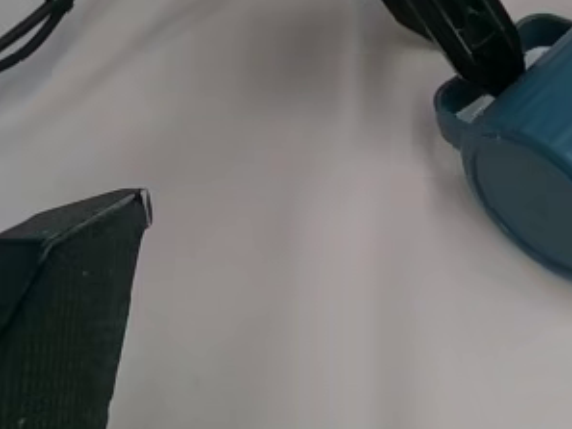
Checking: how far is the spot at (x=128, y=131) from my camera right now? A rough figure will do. approx. 0.35 meters
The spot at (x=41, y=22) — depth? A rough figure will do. approx. 0.37 meters
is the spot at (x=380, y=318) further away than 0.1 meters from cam yes
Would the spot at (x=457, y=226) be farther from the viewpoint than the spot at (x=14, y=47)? no
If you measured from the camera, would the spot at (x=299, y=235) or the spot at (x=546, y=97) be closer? the spot at (x=546, y=97)
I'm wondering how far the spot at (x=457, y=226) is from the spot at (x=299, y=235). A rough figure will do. approx. 0.06 meters
